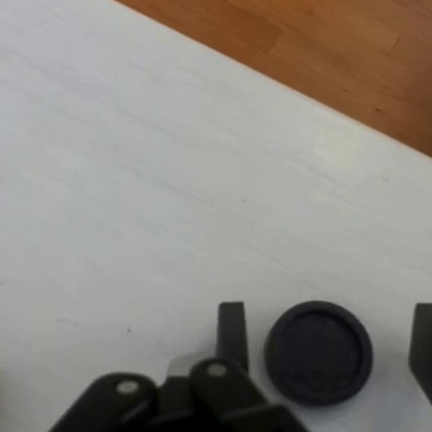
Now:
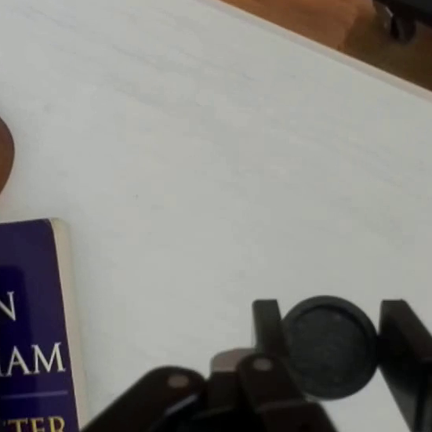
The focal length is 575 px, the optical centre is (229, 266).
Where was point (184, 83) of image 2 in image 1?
[226, 167]
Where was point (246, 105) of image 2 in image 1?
[320, 207]
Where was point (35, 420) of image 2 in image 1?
out of view
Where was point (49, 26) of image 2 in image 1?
[26, 69]
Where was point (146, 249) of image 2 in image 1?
hidden
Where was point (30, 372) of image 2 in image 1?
out of view
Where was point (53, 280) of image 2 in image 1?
out of view
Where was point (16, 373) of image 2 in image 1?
out of view
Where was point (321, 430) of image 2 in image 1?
on the gripper
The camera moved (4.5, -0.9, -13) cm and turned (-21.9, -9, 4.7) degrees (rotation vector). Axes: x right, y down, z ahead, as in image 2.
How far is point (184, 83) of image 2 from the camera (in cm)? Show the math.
In image 1: (226, 167)
Lens distortion: small
Corrected for the turn = (226, 167) rotated by (21.9, 9, -4.7) degrees = (305, -95)
Parallax in y = -95 − 83 = -178 px
Pixels from centre = -95 − 266 = -361 px
Depth = (focal length × move down − pixels from centre × move ahead) ÷ parallax = (575 × (-0.9) − (-361) × (-13)) ÷ (-178) = (-517.5 − 4693) ÷ (-178) = -5210.5 ÷ (-178) = 29.3 cm
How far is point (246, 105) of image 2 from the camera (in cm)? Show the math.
In image 1: (320, 207)
Lens distortion: small
Corrected for the turn = (320, 207) rotated by (21.9, 9, -4.7) degrees = (419, -58)
Parallax in x = 419 − 246 = 173 px
Pixels from centre = 419 − 229 = 190 px
Depth = (focal length × move right − pixels from centre × move ahead) ÷ parallax = (575 × 4.5 − 190 × (-13)) ÷ 173 = (2587.5 − (-2470)) ÷ 173 = 5057.5 ÷ 173 = 29.2 cm
